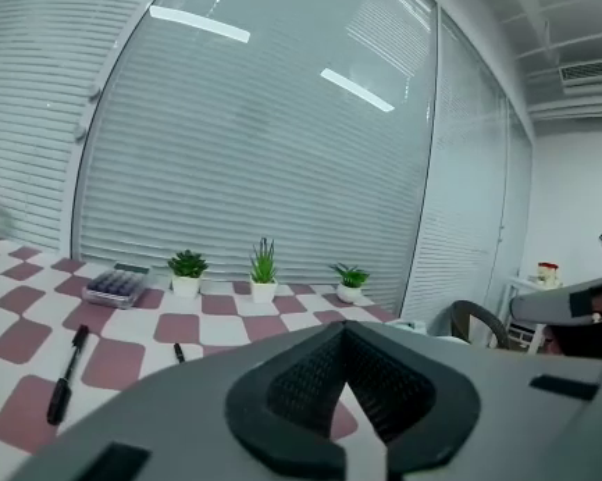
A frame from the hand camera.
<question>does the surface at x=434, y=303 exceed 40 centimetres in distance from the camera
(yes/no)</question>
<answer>Yes.</answer>
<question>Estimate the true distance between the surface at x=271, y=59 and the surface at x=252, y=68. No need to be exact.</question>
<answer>About 7 centimetres.</answer>
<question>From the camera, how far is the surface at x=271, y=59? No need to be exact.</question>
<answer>Its depth is about 46 centimetres.</answer>
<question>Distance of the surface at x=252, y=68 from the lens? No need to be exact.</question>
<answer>I'd say 45 centimetres.</answer>
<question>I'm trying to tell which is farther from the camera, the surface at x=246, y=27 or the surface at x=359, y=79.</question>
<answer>The surface at x=359, y=79, by depth.</answer>
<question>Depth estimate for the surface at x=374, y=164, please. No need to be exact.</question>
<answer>Looks like 64 centimetres.</answer>
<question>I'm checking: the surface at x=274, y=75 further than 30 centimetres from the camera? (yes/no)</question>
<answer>Yes.</answer>
